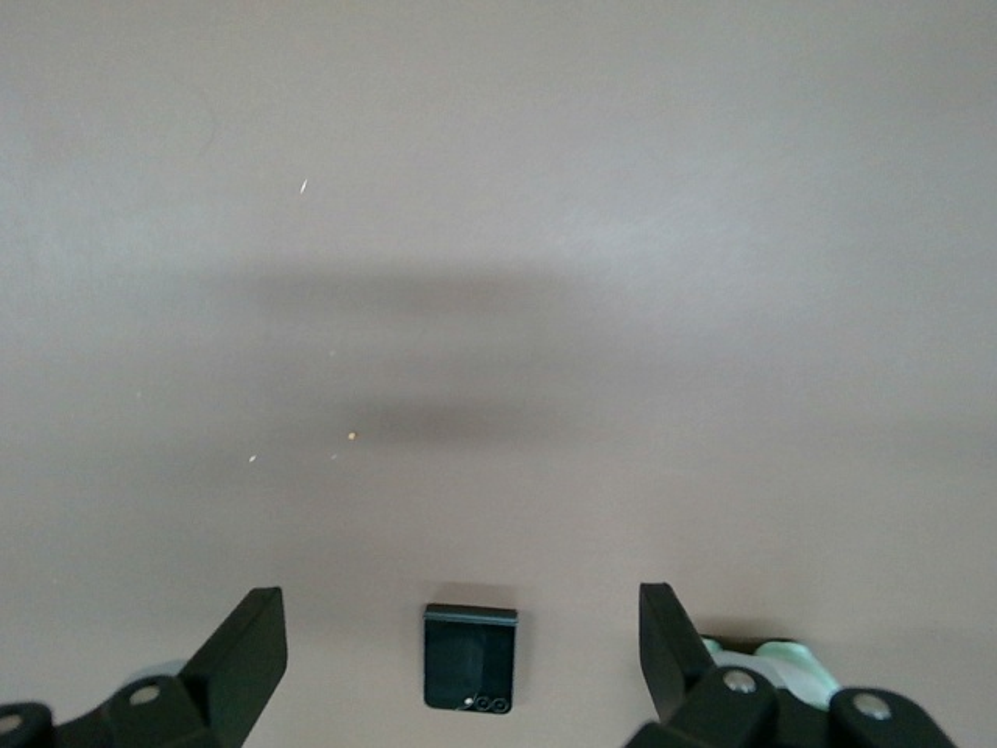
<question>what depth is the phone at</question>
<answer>The image puts the phone at a depth of 458mm.</answer>
